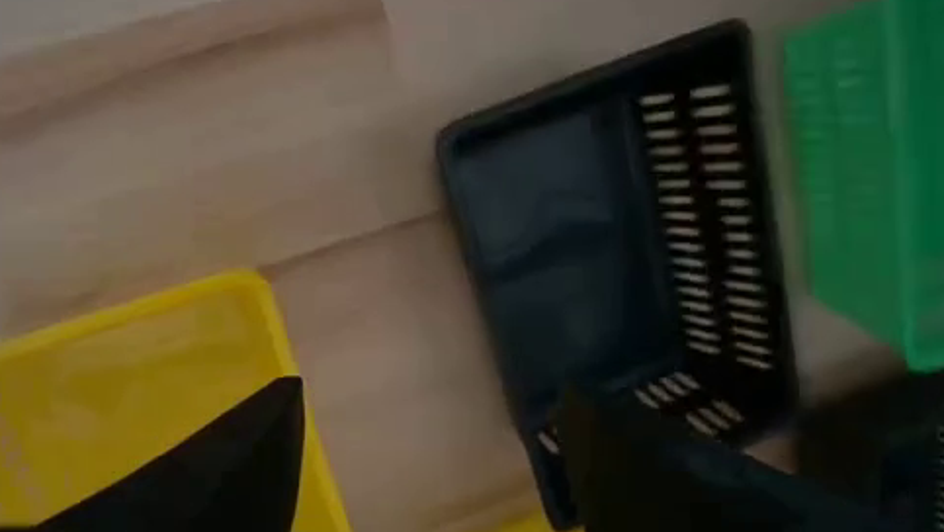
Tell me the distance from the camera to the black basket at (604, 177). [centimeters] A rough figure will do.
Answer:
26 centimeters
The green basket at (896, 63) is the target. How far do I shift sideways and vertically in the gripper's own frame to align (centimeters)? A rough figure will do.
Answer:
Right 17 centimeters; up 6 centimeters
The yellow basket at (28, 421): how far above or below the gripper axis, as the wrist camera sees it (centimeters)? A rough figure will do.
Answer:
Down 7 centimeters
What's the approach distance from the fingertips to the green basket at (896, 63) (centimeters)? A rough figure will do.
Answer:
14 centimeters
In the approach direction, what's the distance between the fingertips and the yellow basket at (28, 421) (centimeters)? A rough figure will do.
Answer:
11 centimeters
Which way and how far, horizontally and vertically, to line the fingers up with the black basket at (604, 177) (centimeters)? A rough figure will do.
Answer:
Right 8 centimeters; up 1 centimeter
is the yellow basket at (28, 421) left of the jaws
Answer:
Yep
